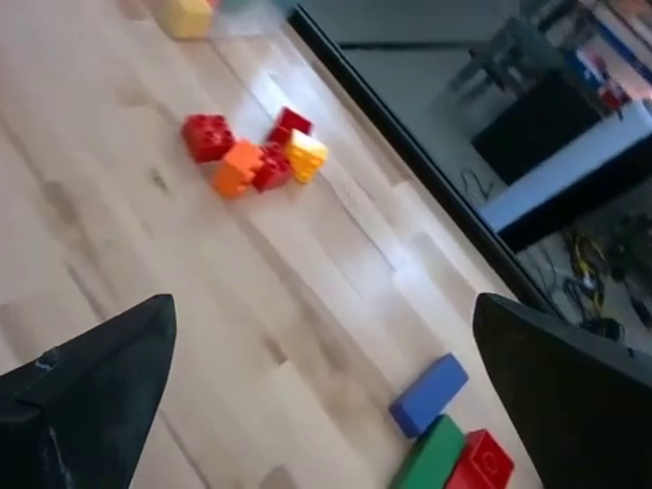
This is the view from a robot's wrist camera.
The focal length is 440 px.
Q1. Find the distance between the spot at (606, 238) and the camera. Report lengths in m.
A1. 2.852

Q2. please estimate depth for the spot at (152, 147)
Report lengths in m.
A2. 0.321

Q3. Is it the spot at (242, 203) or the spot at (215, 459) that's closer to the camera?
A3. spot at (215, 459)

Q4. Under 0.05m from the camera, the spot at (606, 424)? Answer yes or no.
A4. No.

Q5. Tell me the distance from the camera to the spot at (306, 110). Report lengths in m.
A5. 0.450

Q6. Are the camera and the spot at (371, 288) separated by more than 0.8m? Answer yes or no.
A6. No.

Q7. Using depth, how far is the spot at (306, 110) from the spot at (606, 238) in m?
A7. 2.976

